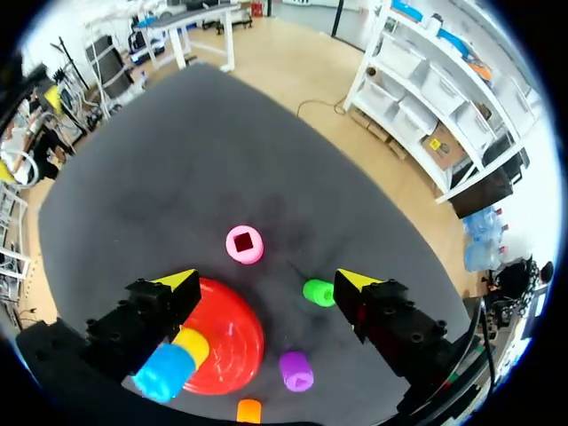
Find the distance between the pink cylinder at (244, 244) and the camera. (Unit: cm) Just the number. 18.1
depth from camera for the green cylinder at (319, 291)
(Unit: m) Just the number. 0.167
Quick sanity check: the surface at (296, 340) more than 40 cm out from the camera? no
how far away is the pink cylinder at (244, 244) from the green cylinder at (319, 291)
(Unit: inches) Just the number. 3.4
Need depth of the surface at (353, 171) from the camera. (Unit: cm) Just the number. 26.7
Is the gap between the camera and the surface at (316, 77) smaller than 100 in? yes
